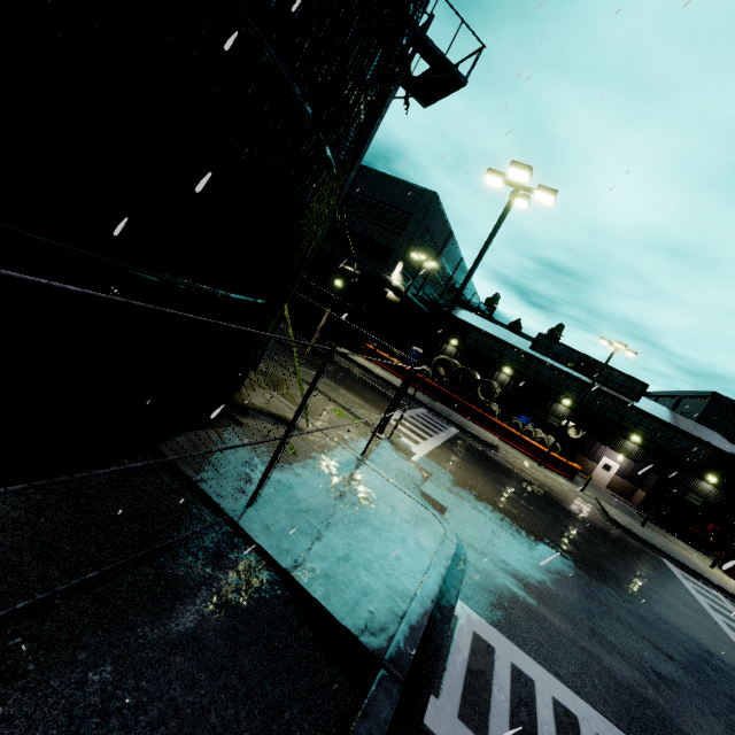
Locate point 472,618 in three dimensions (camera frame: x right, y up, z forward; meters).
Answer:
(1.92, -4.59, 6.73)

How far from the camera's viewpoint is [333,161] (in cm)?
724

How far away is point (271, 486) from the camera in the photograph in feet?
22.6

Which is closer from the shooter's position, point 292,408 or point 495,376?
point 292,408

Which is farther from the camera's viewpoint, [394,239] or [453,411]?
[394,239]

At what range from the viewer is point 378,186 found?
32750 mm

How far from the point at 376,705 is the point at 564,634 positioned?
5923mm

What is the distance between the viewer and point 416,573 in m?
6.65

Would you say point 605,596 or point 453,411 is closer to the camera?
point 605,596

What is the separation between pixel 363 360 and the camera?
3047 cm

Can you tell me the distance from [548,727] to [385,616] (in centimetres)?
284

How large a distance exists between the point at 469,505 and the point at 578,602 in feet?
12.0

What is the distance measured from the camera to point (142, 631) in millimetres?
3680

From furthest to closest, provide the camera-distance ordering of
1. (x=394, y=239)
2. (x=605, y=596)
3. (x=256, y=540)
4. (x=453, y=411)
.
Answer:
(x=394, y=239) > (x=453, y=411) > (x=605, y=596) > (x=256, y=540)

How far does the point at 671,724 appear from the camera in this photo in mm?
6816

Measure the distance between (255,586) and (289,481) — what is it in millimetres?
2582

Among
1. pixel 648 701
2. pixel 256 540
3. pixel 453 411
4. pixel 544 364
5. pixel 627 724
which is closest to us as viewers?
pixel 256 540

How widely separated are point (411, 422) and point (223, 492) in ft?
46.3

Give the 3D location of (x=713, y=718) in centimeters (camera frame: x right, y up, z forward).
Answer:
(728, -738, 773)

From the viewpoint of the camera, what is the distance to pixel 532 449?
27.4 metres

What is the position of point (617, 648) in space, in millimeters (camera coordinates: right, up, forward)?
(5698, -6405, 8383)

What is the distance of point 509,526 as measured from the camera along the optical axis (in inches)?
480

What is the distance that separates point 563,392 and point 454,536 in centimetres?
3084
